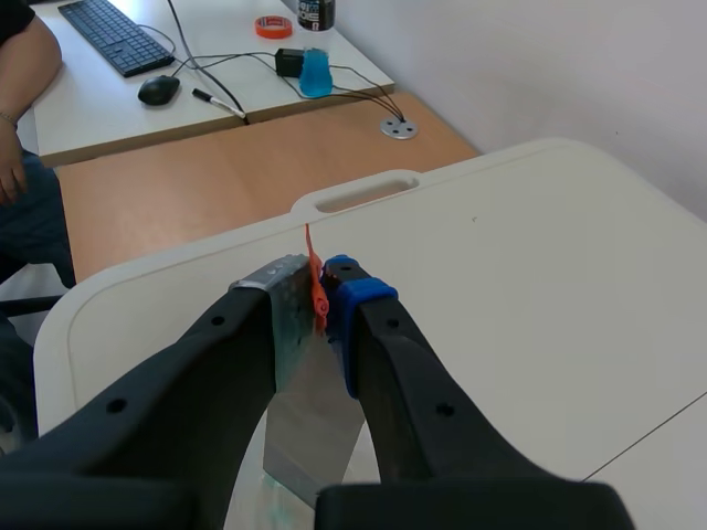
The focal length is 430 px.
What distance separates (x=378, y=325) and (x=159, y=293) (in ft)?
0.869

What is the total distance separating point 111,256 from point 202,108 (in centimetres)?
35.7

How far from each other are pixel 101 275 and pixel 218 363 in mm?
284

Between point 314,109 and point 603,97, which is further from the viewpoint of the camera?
point 314,109

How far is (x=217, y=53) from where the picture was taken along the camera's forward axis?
38.01 inches

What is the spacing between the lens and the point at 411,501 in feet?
0.135

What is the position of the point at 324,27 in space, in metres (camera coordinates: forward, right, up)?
(0.791, -0.067, 0.433)

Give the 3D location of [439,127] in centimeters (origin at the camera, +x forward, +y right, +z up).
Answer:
(88.9, 16.2, 27.7)

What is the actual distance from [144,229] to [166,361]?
2.147 ft

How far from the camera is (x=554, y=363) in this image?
0.994 feet

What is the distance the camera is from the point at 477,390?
0.286 meters

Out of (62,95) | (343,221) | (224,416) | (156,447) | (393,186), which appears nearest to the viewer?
(156,447)

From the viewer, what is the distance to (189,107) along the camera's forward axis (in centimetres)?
82.0

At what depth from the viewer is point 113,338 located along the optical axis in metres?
0.286

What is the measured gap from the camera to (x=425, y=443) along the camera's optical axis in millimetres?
59

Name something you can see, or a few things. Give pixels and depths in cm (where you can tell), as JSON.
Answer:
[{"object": "keyboard", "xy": [112, 33], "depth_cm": 96.3}, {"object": "orange handle", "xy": [318, 301]}, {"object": "metal plate", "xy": [315, 424]}, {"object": "mouse", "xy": [158, 89], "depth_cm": 81.6}]

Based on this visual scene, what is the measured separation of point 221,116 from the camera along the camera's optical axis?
2.662 ft

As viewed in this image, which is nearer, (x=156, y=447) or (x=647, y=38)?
(x=156, y=447)
